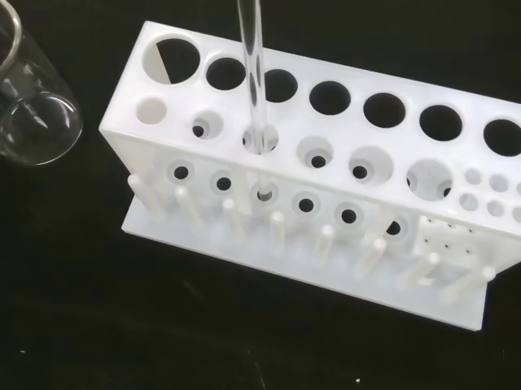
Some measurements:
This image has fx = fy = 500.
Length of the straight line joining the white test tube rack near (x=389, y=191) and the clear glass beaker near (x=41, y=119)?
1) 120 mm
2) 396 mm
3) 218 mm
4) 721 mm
3
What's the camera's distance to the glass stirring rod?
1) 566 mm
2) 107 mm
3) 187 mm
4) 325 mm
3
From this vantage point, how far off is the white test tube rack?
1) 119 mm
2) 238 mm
2
